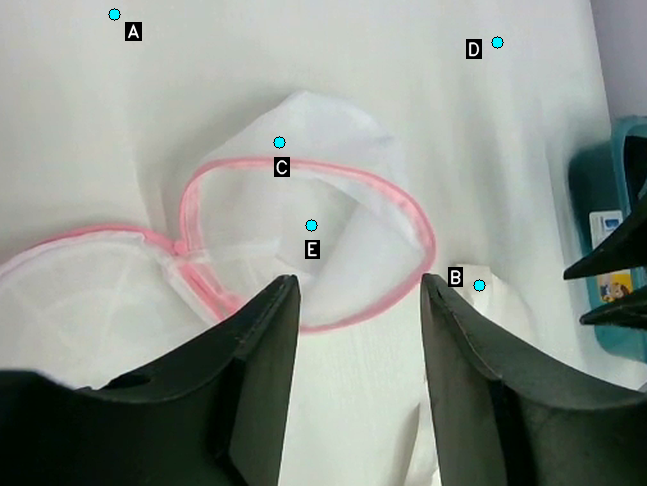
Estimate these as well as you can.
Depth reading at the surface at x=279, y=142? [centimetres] approximately 37.0cm
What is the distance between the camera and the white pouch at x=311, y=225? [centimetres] approximately 42.0cm
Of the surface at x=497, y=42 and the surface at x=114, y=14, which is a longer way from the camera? the surface at x=497, y=42
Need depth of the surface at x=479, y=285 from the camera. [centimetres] approximately 52.7cm
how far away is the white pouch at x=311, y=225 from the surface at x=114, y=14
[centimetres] approximately 20.8cm
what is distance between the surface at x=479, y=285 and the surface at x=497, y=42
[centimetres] approximately 31.5cm
